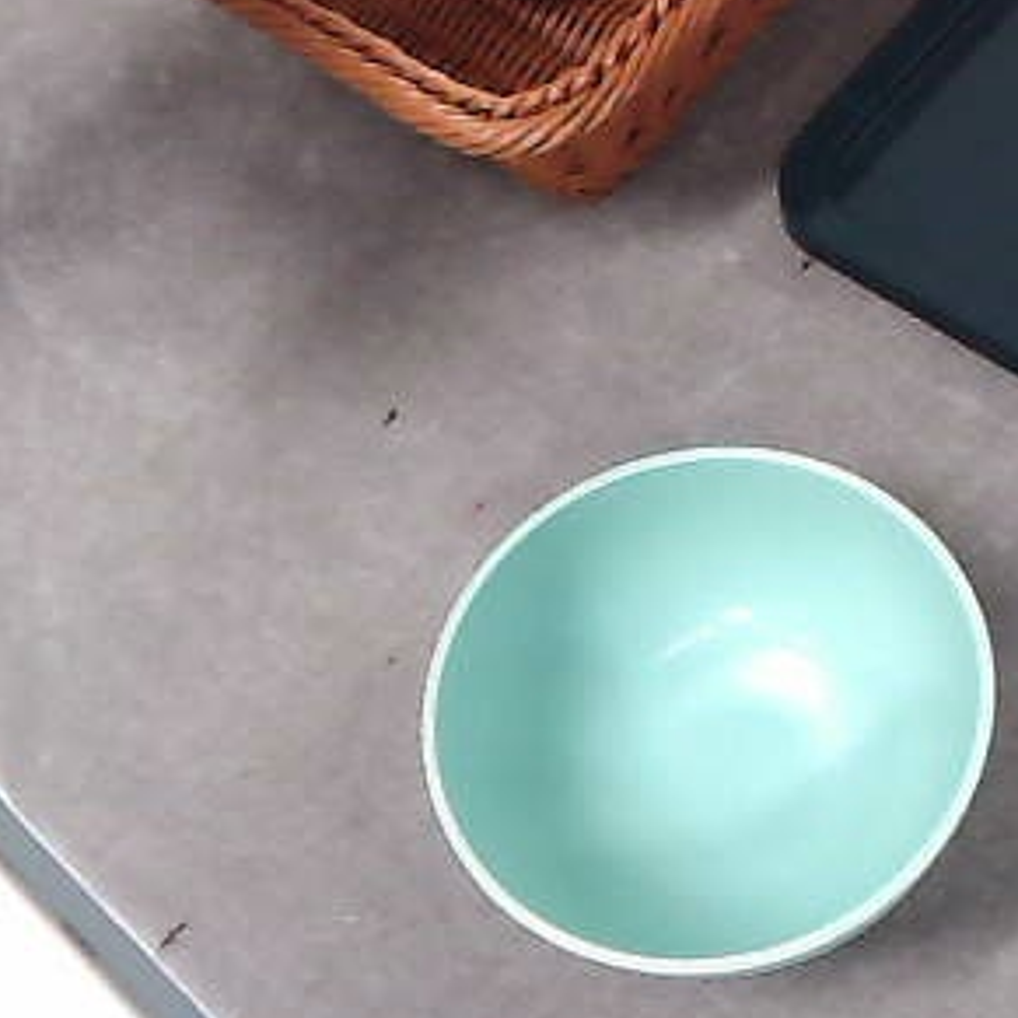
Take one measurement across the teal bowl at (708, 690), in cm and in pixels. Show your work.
Physical size ~ 11.9 cm
Edges: (425, 711), (991, 711)
Size in the image = 991 - 425 = 566 px
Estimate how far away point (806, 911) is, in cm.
33.6
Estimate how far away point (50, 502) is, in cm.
47.7
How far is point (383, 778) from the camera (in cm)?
41.0
